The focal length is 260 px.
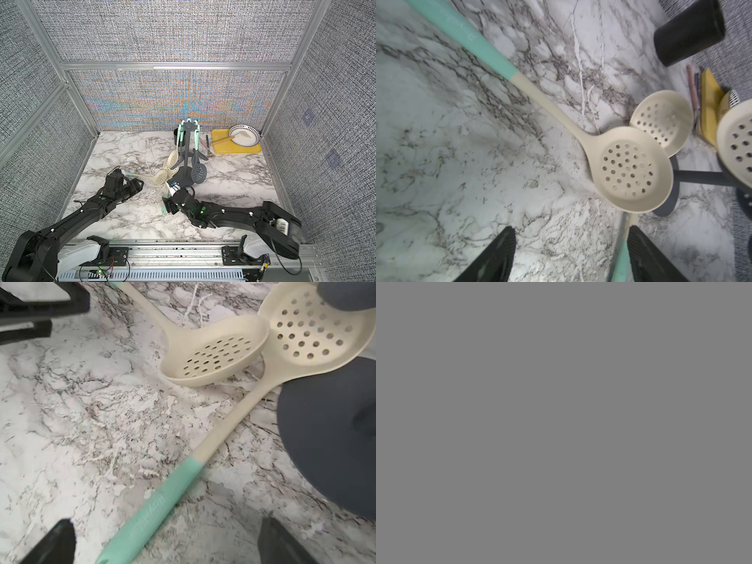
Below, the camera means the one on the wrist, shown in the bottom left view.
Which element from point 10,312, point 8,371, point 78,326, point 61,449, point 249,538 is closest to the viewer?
point 10,312

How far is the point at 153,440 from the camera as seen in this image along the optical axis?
24.0 centimetres

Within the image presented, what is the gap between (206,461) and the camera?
0.711 ft

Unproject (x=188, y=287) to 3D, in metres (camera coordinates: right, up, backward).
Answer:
(0.000, 0.169, -0.324)

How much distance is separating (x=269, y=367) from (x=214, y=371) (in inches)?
3.04

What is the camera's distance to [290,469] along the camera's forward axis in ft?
0.745

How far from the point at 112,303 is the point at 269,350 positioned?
206 mm

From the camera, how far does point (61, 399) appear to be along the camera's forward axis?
260 mm

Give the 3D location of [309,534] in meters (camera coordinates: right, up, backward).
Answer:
(0.088, -0.075, -0.207)

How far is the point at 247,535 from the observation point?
0.208m

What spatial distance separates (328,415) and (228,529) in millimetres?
129

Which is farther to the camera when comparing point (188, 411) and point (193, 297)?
point (193, 297)

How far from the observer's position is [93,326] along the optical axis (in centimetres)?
30.1

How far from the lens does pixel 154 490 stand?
0.222 m

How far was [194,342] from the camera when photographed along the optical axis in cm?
27.9

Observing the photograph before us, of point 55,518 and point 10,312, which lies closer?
point 10,312

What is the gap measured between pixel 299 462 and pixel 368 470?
0.170ft

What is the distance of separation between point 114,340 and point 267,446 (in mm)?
200

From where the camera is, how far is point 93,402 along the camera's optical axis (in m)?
0.258

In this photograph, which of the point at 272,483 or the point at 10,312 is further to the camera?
the point at 272,483

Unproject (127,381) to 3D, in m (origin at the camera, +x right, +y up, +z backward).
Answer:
(-0.066, 0.043, -0.268)

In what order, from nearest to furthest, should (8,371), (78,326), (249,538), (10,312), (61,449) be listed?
(10,312) → (249,538) → (61,449) → (8,371) → (78,326)

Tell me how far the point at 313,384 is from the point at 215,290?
165mm
